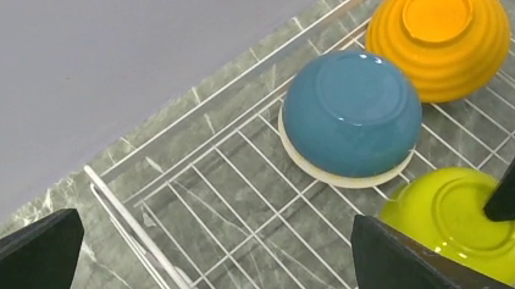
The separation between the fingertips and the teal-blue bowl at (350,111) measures 9.6 inches.
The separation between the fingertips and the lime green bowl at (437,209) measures 9.4 inches.
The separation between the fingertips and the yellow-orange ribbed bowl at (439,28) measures 13.2 inches.
